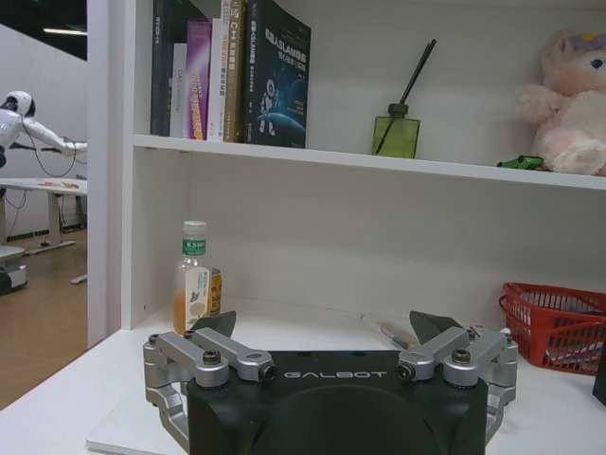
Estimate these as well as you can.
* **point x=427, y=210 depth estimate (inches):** 30.8
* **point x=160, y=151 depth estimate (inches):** 26.4
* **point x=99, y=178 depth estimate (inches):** 33.7
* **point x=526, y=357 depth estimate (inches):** 26.5
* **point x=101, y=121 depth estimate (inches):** 32.8
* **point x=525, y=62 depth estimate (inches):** 28.2
